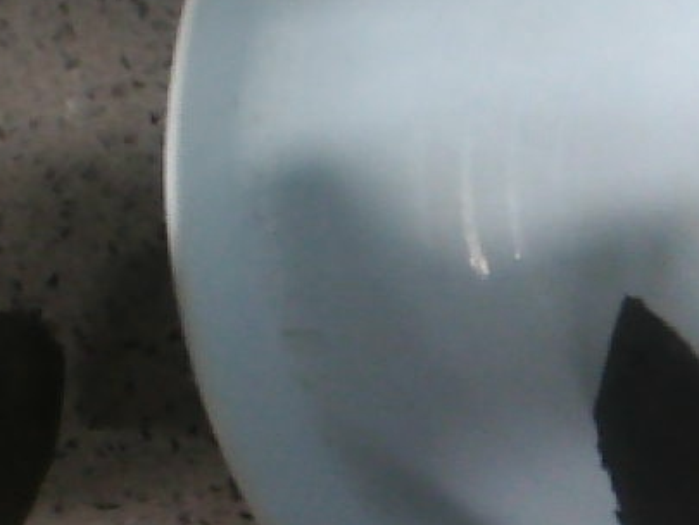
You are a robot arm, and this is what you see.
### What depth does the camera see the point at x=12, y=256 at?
13.1 centimetres.

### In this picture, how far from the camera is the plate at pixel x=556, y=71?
12.6 centimetres.

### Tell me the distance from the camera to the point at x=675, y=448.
9.4 centimetres.

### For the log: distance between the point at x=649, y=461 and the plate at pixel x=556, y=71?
5.7 centimetres.

